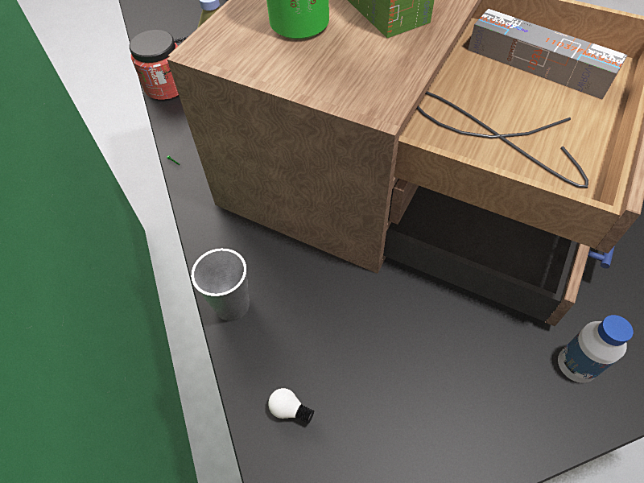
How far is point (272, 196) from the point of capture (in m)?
0.675

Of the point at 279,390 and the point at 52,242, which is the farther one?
the point at 52,242

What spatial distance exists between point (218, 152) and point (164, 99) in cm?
33.1

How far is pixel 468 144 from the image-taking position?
58.2 centimetres

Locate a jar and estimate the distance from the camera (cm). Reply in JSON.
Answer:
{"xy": [154, 63], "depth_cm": 85.1}

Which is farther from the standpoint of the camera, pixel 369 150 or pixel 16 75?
pixel 16 75

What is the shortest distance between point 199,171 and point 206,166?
12.6cm

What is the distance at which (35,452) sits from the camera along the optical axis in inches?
21.46

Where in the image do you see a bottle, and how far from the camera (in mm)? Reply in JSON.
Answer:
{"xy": [595, 348], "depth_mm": 544}

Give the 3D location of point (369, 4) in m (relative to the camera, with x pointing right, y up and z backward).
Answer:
(0.055, 0.271, -0.570)

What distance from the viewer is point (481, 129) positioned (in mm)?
595

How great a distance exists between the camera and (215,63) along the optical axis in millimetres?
551

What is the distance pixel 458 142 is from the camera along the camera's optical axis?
0.584m

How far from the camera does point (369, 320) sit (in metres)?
0.659

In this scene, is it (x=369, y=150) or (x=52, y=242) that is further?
(x=52, y=242)

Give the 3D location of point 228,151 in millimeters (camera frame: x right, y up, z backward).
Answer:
(-121, 116, -642)

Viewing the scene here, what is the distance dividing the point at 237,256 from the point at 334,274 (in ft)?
0.494

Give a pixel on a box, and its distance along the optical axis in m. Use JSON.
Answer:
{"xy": [546, 53], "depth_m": 0.618}

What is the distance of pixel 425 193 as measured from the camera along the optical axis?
2.476 feet

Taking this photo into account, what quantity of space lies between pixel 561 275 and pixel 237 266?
1.315 ft
